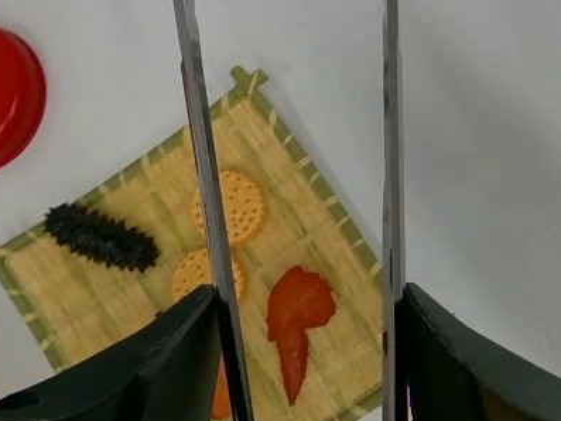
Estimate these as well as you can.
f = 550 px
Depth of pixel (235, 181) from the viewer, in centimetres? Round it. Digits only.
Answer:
34
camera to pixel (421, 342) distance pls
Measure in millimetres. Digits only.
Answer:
116
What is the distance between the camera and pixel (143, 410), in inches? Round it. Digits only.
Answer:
3
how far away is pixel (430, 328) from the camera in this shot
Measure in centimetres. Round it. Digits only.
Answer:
11
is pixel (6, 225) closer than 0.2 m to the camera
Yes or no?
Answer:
no
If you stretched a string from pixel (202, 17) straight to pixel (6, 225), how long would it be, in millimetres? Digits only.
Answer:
197
